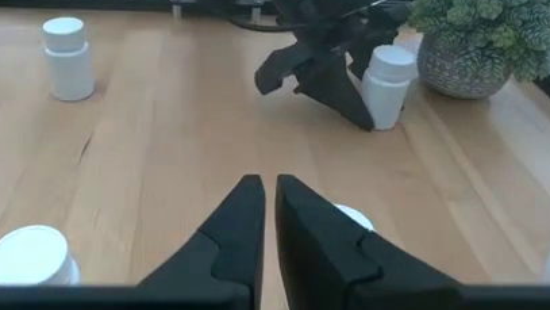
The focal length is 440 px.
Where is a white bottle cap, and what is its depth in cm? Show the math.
Pixel: (62, 27)
Edges: (43, 37), (85, 32)
Apparent size = √((85 - 43)² + (37 - 32)²) = 42 px
True size ≈ 3.6 cm
Depth = focal length · true size / apparent size = 440 · 3.6 / 42 = 37.7 cm
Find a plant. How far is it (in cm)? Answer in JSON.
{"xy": [492, 12], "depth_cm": 37.7}
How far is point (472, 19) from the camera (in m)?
0.390
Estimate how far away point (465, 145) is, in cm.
39.9
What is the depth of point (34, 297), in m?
0.035
